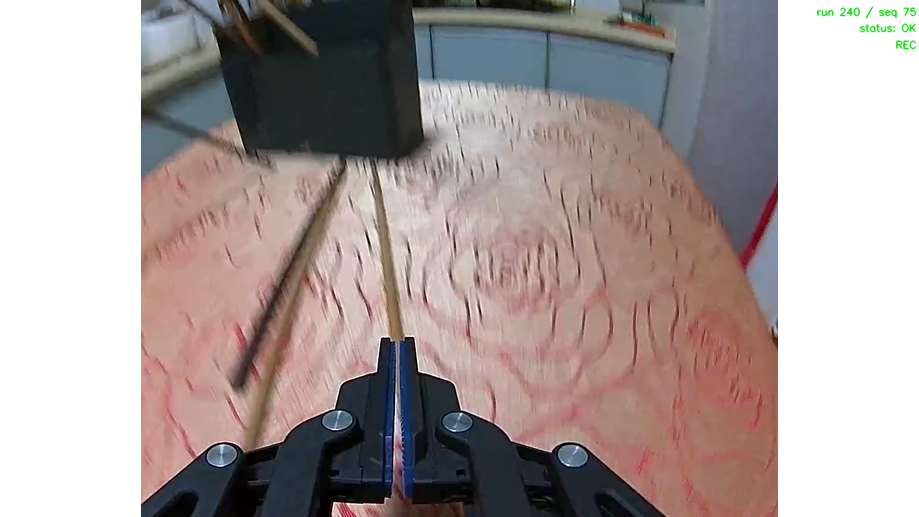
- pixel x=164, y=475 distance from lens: 0.105 m
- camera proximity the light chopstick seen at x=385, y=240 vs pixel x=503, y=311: Pixel x=503, y=311
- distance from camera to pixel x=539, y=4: 1.139 m
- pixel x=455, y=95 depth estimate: 0.497 m
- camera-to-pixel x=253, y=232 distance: 0.248 m
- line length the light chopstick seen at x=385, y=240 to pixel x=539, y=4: 1.367 m
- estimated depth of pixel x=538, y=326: 0.190 m
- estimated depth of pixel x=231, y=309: 0.189 m
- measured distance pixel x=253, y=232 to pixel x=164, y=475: 0.191 m
